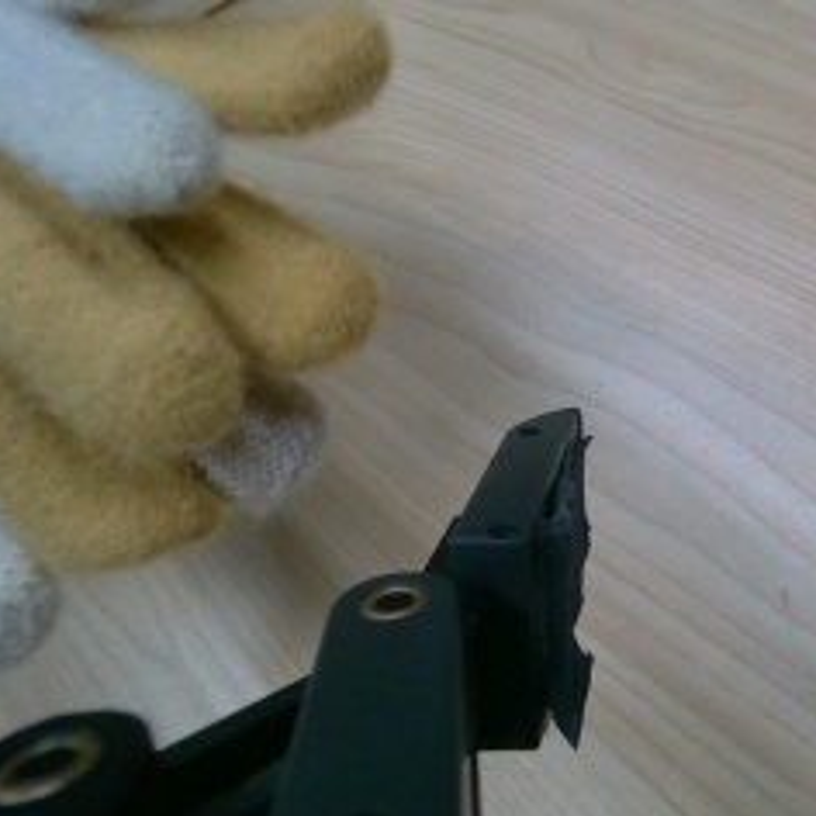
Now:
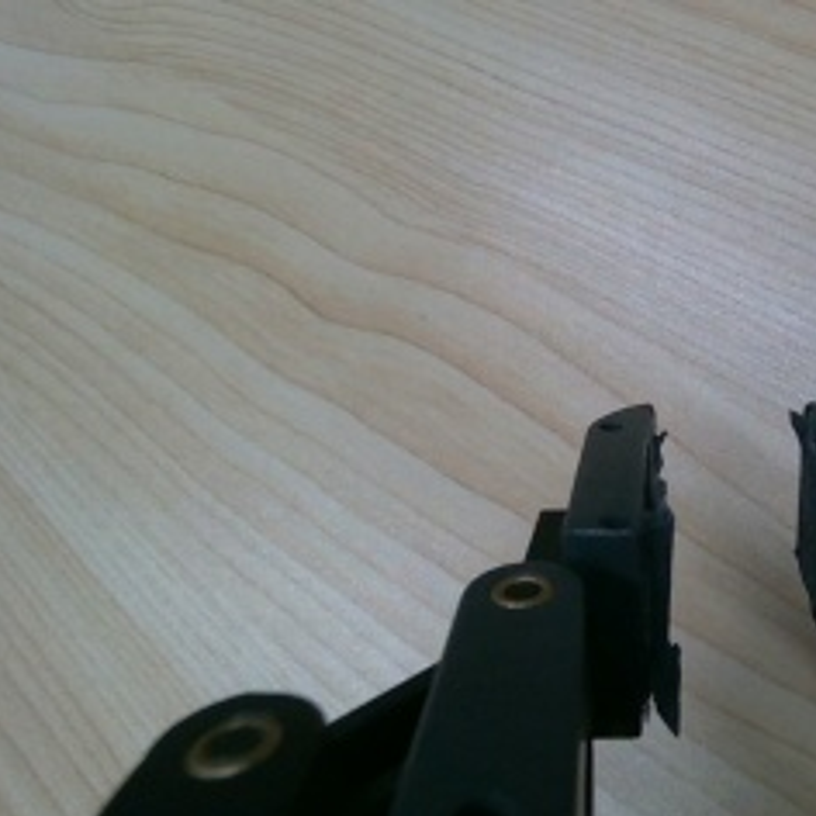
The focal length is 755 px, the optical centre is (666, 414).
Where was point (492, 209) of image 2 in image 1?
[656, 308]
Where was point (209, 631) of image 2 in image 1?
hidden
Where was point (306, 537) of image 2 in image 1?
hidden
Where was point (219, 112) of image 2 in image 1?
[428, 213]
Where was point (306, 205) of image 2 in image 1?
[501, 290]
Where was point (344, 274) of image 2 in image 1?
[532, 345]
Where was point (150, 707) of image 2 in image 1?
hidden
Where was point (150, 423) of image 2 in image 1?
[364, 444]
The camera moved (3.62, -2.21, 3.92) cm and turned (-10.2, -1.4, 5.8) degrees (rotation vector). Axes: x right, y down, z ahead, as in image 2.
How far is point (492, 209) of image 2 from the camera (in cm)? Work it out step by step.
In image 1: (656, 308)
Lens distortion: small
Corrected for the turn = (656, 308) rotated by (10.2, 1.4, -5.8) degrees = (656, 167)
Parallax in x = 656 - 492 = 164 px
Pixels from centre = 656 - 666 = -10 px
Depth = (focal length * move right - pixels from centre * move ahead) / parallax = (755 * 3.62 - (-10) * 3.92) / 164 = (2733.1 - (-39.2)) / 164 = 2772.3 / 164 = 16.9 cm
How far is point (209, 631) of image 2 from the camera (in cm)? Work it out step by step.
In image 1: hidden, so can't triangulate
Depth by eye ≈ 14.3 cm
